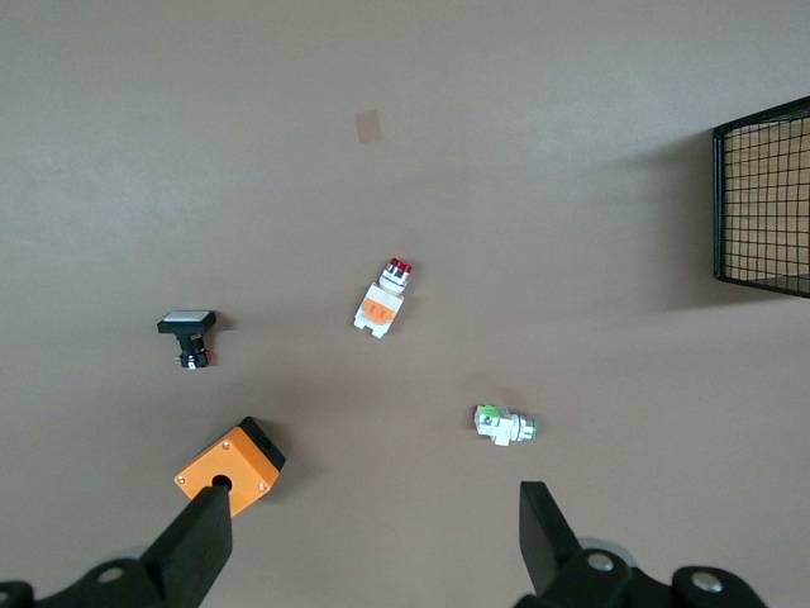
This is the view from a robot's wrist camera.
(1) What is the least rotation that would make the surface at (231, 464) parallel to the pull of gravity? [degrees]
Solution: 86
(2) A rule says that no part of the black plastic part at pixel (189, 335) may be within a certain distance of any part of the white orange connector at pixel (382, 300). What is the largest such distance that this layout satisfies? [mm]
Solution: 154
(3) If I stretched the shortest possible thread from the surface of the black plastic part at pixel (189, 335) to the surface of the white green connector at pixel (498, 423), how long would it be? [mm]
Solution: 296
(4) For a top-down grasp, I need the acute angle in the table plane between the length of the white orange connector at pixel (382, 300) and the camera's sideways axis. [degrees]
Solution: 63
